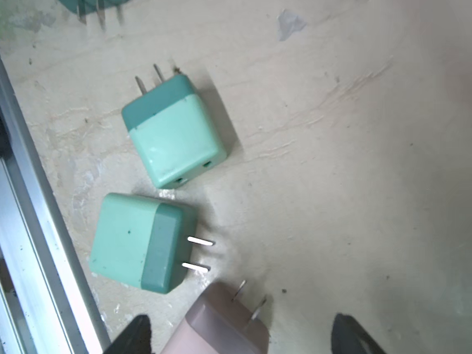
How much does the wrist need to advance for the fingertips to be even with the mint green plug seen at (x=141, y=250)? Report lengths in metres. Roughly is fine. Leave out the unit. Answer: 0.05
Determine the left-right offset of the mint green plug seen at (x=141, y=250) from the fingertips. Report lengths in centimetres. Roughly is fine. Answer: 5 left
